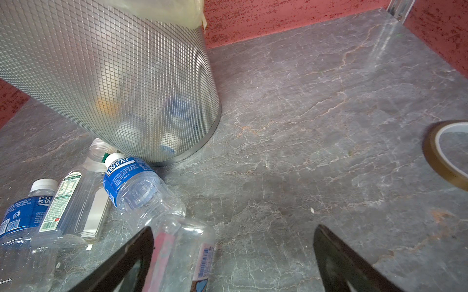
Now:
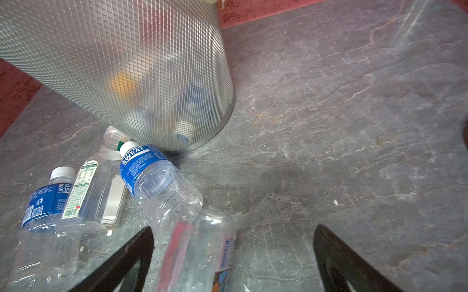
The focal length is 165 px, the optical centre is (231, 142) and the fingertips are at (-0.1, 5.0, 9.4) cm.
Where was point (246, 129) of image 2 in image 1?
[230, 141]
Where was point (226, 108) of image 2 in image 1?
[212, 121]
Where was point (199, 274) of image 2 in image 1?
[179, 287]
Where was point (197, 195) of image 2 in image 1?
[180, 206]
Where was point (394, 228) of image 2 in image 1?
[364, 234]
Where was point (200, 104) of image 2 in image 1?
[186, 117]
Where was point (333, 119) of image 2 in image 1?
[310, 132]
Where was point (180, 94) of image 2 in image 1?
[165, 108]
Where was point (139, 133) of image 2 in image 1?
[125, 144]
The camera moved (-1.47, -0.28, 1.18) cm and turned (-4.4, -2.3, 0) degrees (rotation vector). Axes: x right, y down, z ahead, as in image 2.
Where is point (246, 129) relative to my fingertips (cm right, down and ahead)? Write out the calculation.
Same point in image 1: (230, 141)
Lens distortion: small
Without the rotation = (230, 141) rotated by (4.4, 2.3, 0) degrees = (237, 128)
Disparity in x = 237 - 246 = -9 px, too small to triangulate
Depth ≈ 28.0 cm
Right of the camera ≈ 2.5 cm
Down from the camera ≈ -2.0 cm
Offset = (right, down, depth) - fingertips = (2.5, -2.0, 28.0) - (-0.1, 5.0, 9.4) = (2.6, -7.0, 18.6) cm
Between the fingers? no
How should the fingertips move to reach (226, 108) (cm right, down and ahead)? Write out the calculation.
Same point in image 1: (212, 121)
Lens distortion: small
Without the rotation = (212, 121) rotated by (4.4, 2.3, 0) degrees = (218, 108)
Disparity in x = 218 - 226 = -8 px, too small to triangulate
Depth ≈ 28.9 cm
Right of the camera ≈ -0.8 cm
Down from the camera ≈ -5.5 cm
Offset = (right, down, depth) - fingertips = (-0.8, -5.5, 28.9) - (-0.1, 5.0, 9.4) = (-0.7, -10.5, 19.5) cm
Between the fingers? no
